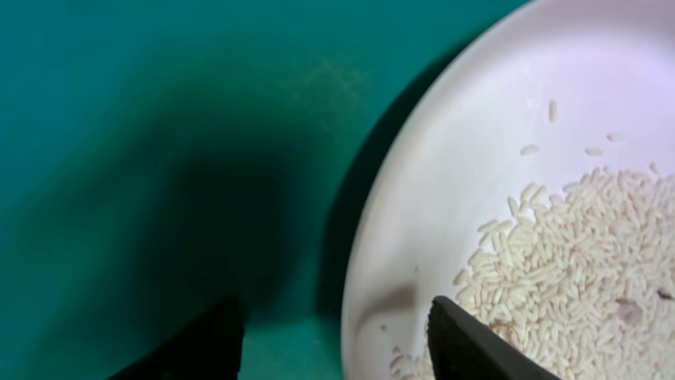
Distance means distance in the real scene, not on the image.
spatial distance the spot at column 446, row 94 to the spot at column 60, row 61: 103 millimeters.
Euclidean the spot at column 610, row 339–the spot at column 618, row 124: 76 millimeters.
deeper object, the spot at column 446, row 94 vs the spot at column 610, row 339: The spot at column 610, row 339.
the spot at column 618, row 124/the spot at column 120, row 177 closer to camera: The spot at column 120, row 177.
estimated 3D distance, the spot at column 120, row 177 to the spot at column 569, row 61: 137 millimeters.
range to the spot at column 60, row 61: 85 millimeters.
